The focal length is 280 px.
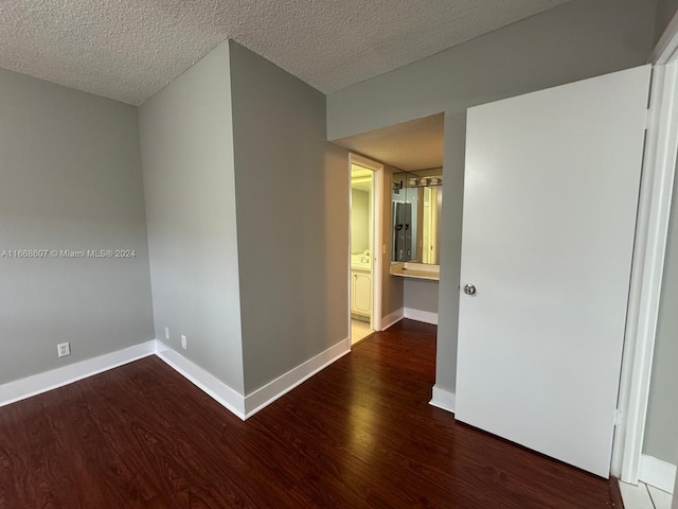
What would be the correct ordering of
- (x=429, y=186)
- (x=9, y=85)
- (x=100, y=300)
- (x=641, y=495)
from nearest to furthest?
(x=641, y=495)
(x=9, y=85)
(x=100, y=300)
(x=429, y=186)

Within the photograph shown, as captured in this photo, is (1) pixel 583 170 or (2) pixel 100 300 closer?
(1) pixel 583 170

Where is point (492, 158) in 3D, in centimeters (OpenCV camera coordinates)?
(90, -57, 164)

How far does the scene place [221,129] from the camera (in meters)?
1.86

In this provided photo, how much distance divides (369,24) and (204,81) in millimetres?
1179

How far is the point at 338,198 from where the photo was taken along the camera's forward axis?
2.75 metres

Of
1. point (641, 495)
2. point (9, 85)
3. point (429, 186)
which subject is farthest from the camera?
point (429, 186)

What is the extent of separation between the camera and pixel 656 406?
1.36 m

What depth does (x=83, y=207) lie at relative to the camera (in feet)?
8.02

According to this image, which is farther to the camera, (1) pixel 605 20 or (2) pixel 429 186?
(2) pixel 429 186

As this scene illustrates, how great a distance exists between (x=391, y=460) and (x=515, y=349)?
0.97 metres

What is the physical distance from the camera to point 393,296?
3869 millimetres

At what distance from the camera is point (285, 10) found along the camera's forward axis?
59.7 inches

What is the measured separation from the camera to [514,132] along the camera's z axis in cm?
156

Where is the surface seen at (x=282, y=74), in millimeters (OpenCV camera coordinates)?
(-429, -1359, 2096)

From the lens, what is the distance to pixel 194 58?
196cm

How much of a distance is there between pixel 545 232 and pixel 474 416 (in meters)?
1.25

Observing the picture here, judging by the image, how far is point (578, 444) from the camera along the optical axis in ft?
4.92

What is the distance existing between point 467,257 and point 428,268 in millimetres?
2305

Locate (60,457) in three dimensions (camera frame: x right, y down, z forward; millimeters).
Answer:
(-1635, 1193, 1628)

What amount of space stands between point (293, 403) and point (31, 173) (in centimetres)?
272

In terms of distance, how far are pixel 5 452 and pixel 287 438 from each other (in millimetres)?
1670

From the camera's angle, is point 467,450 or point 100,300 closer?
point 467,450
